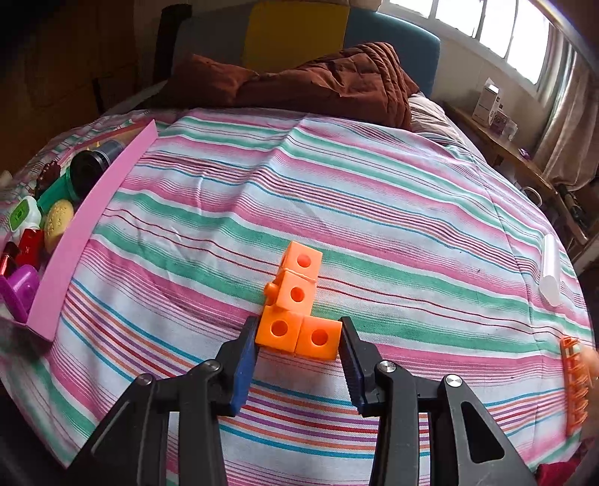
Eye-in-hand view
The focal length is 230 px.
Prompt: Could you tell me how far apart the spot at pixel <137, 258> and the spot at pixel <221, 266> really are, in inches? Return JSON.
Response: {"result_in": 2.7}

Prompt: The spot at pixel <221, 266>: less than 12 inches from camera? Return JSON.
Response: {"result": true}

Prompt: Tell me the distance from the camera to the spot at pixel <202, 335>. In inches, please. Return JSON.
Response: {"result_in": 4.7}

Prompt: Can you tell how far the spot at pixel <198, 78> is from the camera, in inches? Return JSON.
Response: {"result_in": 10.8}

